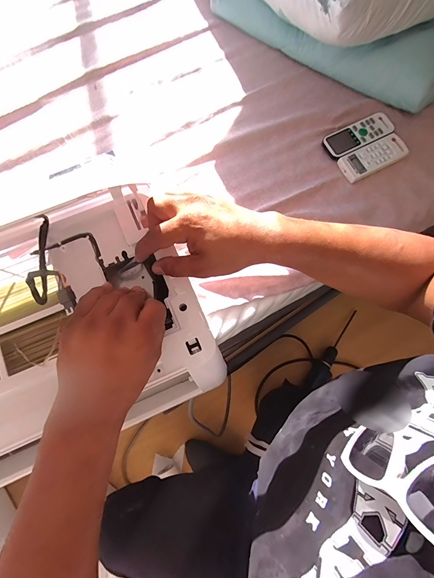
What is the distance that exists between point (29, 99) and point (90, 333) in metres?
0.656

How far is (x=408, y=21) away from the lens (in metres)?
0.475

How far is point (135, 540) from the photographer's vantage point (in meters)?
0.499

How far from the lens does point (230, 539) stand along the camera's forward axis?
0.556 metres

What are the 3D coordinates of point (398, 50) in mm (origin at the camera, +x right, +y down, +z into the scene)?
(345, -453, 529)

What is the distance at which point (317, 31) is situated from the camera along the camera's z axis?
49.2 centimetres

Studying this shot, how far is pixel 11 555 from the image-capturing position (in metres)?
0.204

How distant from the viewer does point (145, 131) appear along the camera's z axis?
0.585 meters

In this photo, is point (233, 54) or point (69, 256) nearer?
point (69, 256)

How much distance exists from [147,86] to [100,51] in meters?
0.155

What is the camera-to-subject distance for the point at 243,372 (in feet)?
3.323

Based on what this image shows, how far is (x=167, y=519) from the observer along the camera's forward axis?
0.550 meters

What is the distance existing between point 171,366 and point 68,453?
0.127 metres

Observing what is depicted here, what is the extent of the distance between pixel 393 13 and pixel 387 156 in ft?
0.709

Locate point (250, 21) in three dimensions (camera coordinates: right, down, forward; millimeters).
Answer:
(75, -603, 628)

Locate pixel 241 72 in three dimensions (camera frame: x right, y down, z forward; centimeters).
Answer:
(5.4, -47.8, 61.7)

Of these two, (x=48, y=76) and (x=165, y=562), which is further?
(x=48, y=76)

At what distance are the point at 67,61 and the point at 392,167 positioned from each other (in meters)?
0.741

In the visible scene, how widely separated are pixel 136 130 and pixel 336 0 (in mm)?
396

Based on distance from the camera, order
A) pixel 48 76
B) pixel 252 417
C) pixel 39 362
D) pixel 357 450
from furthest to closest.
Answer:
pixel 252 417
pixel 48 76
pixel 39 362
pixel 357 450

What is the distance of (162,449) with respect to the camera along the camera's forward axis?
0.969 m

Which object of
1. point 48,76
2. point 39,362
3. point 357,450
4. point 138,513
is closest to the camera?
point 357,450

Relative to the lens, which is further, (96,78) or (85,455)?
(96,78)
